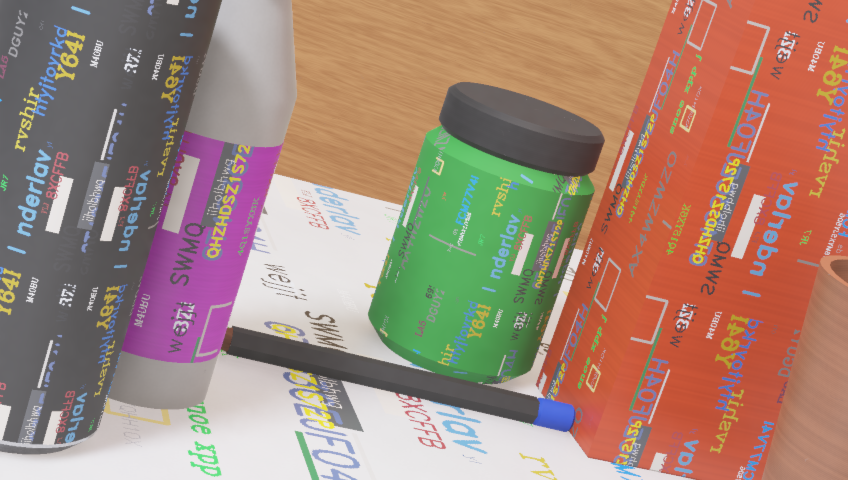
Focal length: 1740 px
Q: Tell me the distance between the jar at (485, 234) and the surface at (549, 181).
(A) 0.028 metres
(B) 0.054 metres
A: A
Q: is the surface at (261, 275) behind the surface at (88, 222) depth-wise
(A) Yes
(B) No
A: A
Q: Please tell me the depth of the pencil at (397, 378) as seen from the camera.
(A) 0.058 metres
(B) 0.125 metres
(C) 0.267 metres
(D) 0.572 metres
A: D
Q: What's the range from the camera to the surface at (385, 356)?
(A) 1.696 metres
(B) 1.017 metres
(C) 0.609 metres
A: C
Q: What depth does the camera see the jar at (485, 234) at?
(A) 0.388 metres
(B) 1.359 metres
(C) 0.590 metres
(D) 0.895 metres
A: C
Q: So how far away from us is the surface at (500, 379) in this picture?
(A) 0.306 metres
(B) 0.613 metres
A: B
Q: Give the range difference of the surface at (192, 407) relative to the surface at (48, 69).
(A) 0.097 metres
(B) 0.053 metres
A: A
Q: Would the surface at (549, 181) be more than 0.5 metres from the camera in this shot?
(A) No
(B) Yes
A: B
